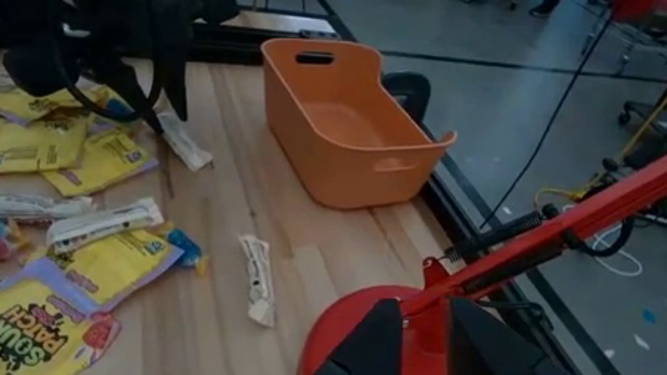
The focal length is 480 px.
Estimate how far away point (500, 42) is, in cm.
377.8
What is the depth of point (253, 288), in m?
0.358
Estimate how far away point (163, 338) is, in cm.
31.1
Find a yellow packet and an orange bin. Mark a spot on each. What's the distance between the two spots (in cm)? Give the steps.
Yellow packet: at (117, 158), depth ≈ 41.0 cm
Orange bin: at (363, 154), depth ≈ 39.5 cm
Offset across the image ≈ 21.2 cm
Depth offset = 41.0 − 39.5 = 1.5 cm
Straight-line distance = √(offset across the image² + depth offset²) = √(21.2² + 1.5²) = 21.3 cm
